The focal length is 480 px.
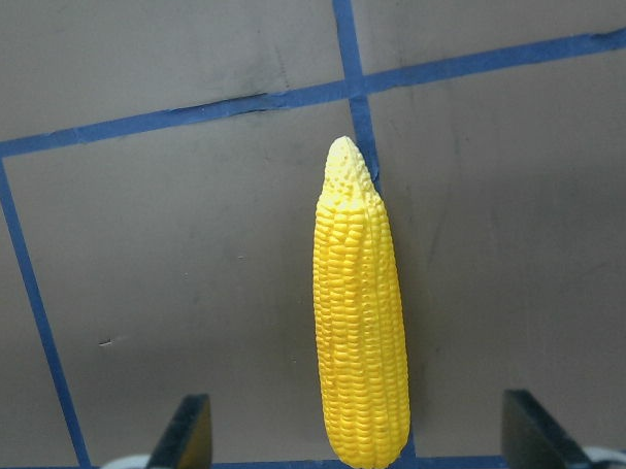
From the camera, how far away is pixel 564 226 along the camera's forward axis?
26.1 centimetres

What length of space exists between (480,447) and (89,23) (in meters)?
0.351

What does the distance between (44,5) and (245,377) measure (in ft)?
0.851

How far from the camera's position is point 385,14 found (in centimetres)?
25.1

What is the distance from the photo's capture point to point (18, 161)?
307 millimetres

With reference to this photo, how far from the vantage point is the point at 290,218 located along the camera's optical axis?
286 millimetres

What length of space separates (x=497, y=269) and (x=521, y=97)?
95 mm

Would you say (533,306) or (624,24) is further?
(533,306)

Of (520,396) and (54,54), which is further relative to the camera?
(54,54)

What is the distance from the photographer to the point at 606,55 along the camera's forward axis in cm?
23.8

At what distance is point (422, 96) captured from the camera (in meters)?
0.258

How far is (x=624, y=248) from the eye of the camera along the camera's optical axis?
0.847ft

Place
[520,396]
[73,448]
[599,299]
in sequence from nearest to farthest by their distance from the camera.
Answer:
[520,396] < [599,299] < [73,448]

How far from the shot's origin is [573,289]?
0.268m

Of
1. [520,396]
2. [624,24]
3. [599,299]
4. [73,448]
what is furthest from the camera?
[73,448]

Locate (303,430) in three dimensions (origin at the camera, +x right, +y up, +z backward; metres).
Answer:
(-0.006, -0.130, -0.319)

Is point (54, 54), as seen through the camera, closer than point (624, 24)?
No

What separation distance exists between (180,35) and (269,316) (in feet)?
0.576

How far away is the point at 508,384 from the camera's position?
11.31 inches

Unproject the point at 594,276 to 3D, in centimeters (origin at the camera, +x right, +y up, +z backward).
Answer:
(15.7, -2.4, -26.4)

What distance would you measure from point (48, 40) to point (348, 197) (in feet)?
0.675

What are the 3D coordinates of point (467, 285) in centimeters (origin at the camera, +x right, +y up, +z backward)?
(9.0, -2.9, -27.8)

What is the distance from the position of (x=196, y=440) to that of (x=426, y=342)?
7.46 inches
